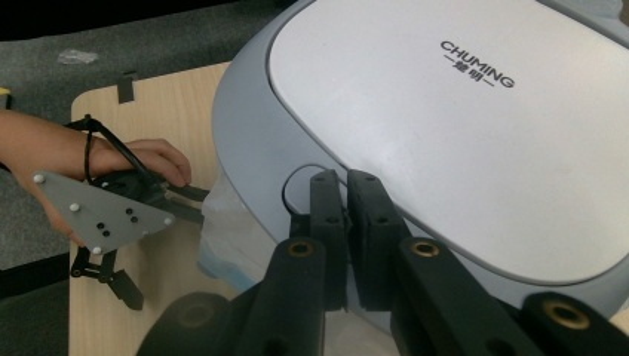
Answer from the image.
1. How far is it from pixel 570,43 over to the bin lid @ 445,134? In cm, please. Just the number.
9.2
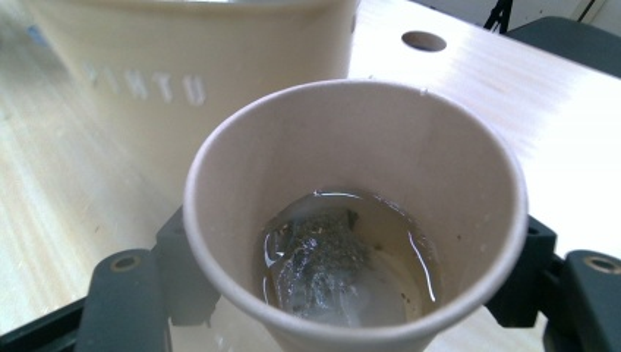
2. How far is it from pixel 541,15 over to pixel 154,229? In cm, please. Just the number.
156.2
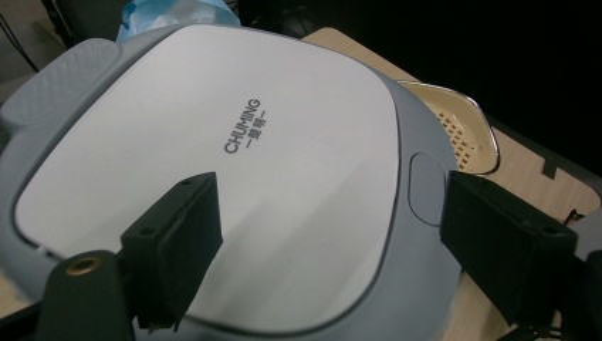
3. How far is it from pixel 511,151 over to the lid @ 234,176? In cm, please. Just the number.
59.2
